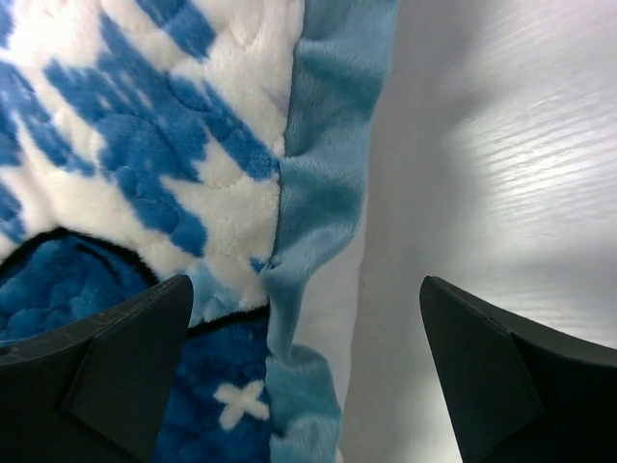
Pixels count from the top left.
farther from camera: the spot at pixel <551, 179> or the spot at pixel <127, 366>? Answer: It would be the spot at pixel <551, 179>.
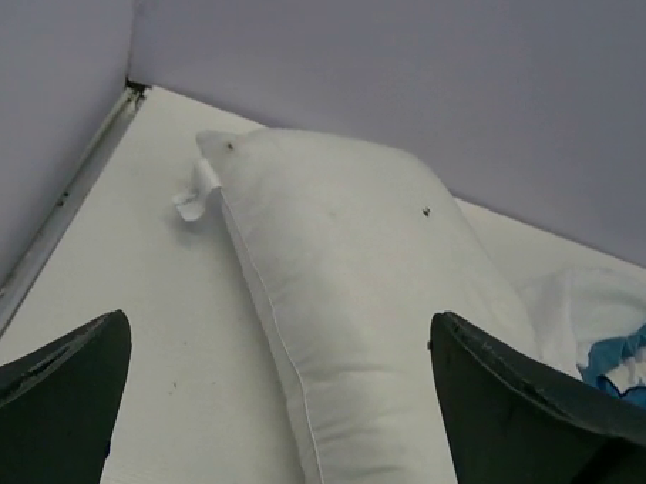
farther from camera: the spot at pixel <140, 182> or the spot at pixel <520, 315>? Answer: It would be the spot at pixel <140, 182>.
